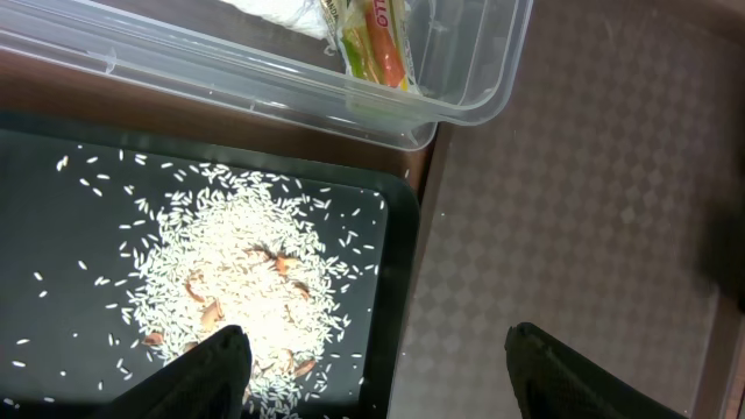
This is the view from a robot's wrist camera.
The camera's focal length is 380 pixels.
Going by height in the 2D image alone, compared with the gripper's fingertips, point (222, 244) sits higher.
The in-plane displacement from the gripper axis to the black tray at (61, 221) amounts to 7.3 in to the left and 1.2 in down.
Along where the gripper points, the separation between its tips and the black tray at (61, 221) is 4.9 in.
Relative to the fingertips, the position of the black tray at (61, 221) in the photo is higher.
